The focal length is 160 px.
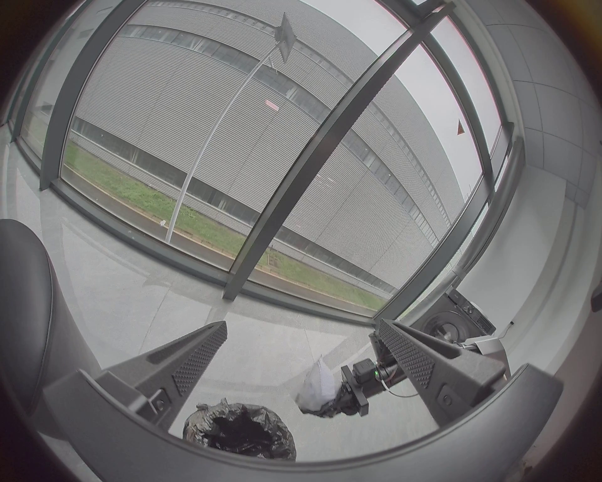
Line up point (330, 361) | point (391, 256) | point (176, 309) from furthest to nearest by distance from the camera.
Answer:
point (391, 256), point (330, 361), point (176, 309)

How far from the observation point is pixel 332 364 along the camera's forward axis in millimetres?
770

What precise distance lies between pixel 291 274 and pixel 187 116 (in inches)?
38.91

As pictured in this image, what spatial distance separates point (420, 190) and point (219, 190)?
118.3 cm

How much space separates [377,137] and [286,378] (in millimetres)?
1216

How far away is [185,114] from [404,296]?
1963 millimetres

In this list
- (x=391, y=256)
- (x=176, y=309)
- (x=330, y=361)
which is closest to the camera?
(x=176, y=309)

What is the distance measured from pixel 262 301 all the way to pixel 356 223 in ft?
2.346

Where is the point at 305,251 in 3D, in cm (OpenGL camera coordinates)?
(1.8, -6.0, -94.5)

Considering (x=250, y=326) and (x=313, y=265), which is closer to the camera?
(x=250, y=326)

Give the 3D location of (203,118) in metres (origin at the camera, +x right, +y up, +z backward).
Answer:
(-0.415, 0.514, -0.512)

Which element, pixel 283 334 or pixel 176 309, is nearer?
pixel 176 309

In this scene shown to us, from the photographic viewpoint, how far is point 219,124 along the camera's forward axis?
1.782 ft

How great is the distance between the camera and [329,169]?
74.1 centimetres

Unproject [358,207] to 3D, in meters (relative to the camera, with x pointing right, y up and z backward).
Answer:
(0.309, 0.190, -0.873)

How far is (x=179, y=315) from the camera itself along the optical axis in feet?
1.726

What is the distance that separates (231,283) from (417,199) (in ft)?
4.040

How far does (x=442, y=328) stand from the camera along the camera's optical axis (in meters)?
1.080

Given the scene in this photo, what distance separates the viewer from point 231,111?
1.736 feet

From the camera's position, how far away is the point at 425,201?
94.8 cm

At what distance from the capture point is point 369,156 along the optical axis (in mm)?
741

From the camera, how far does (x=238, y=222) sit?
2.544 ft
